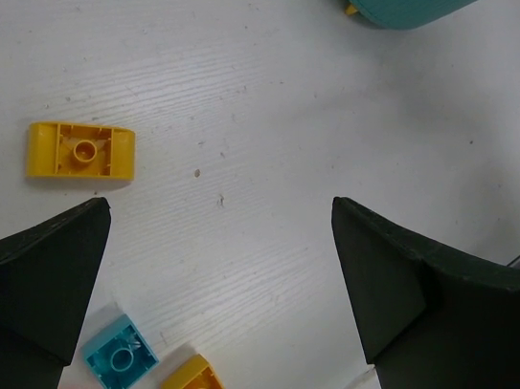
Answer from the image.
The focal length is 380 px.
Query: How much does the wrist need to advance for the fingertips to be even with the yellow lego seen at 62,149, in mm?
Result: Only counting the approach direction, the yellow lego seen at 62,149 is forward of the fingertip plane by 64 millimeters.
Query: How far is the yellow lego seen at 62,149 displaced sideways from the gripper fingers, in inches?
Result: Seen from the wrist camera, the yellow lego seen at 62,149 is offset from the fingertips by 3.7 inches to the left.
